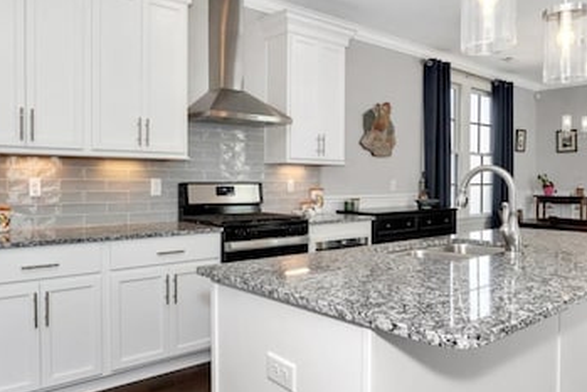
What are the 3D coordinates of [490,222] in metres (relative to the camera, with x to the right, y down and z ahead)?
(2.59, 0.36, 6.82)

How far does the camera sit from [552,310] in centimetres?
127

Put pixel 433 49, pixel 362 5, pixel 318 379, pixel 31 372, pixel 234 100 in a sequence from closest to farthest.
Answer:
pixel 318 379 < pixel 31 372 < pixel 234 100 < pixel 362 5 < pixel 433 49

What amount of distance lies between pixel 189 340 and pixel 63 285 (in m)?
0.89

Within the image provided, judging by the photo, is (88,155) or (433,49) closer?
(88,155)

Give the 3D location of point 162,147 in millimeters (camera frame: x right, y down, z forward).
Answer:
(-878, -323, 3270)

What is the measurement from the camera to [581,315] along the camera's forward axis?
2.10m

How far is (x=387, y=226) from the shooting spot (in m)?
4.47

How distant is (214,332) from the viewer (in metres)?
1.74

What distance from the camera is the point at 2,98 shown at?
2.59 metres

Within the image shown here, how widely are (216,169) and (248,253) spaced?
882 millimetres

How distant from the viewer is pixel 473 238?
264 cm

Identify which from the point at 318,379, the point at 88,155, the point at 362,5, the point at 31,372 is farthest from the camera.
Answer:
the point at 362,5

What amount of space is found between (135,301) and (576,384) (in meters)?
2.20

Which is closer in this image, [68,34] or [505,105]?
[68,34]

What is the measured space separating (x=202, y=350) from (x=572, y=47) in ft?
8.71

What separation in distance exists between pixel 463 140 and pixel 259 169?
3.25 meters

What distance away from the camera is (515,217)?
7.38ft

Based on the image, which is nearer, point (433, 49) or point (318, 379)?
point (318, 379)

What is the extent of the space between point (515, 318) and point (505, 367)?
1.97 feet

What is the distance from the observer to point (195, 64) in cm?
378

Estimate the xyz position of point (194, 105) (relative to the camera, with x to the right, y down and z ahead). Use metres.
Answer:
(-0.72, -0.65, 3.57)

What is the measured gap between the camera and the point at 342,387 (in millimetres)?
1279
